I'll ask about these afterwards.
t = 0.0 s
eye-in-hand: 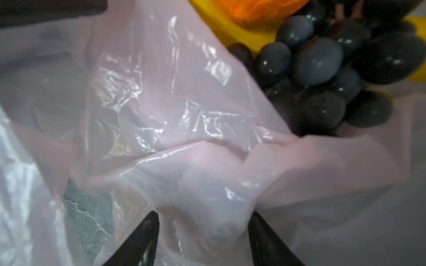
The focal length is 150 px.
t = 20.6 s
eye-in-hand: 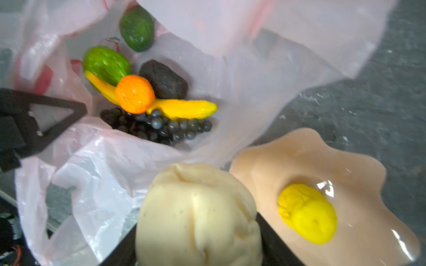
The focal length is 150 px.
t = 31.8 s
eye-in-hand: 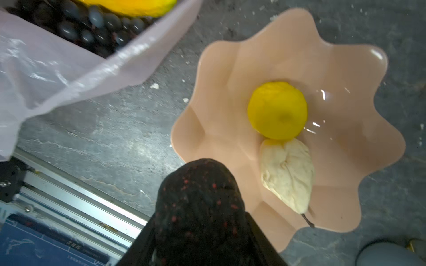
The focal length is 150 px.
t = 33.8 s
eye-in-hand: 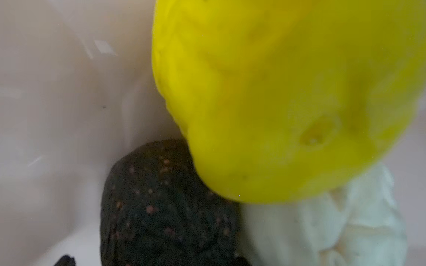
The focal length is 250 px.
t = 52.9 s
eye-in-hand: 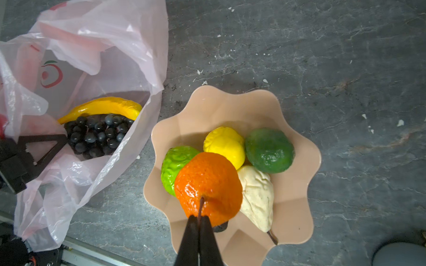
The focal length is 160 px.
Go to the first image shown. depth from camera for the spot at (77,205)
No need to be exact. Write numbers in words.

sixteen centimetres

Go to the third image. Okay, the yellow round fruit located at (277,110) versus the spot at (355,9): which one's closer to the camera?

the yellow round fruit located at (277,110)

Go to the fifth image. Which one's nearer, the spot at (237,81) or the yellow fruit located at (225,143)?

the yellow fruit located at (225,143)

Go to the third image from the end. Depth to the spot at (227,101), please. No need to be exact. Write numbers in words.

twenty-one centimetres

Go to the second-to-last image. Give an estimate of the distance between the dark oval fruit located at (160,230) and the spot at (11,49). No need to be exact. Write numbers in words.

six centimetres

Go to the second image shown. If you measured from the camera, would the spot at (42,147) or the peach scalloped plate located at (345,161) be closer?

the spot at (42,147)

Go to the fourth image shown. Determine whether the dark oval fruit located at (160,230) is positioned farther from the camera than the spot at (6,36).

yes

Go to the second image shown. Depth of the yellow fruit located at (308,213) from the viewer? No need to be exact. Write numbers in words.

nineteen centimetres

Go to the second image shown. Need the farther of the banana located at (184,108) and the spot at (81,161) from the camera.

the banana located at (184,108)

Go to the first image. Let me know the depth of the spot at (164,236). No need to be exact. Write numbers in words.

eleven centimetres

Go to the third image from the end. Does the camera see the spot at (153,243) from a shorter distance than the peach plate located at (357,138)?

yes

